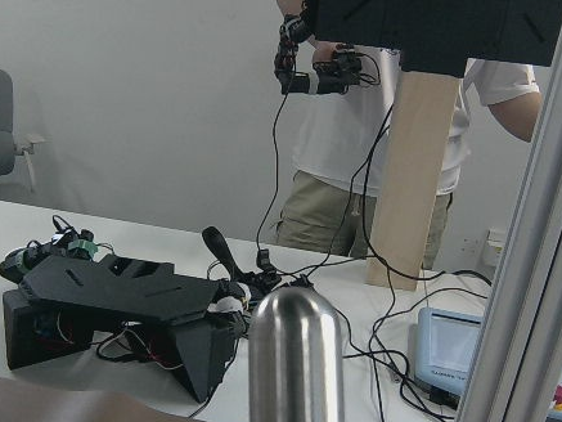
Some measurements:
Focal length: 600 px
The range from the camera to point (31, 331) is 764 mm.
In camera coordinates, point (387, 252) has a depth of 1103 mm.
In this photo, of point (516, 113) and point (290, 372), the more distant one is point (516, 113).
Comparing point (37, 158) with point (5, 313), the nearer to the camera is point (5, 313).
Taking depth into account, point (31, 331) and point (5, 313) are 50 mm apart.
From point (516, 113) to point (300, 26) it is 631 mm.
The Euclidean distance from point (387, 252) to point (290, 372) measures 995 mm.
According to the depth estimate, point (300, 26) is 1059 mm from the camera.
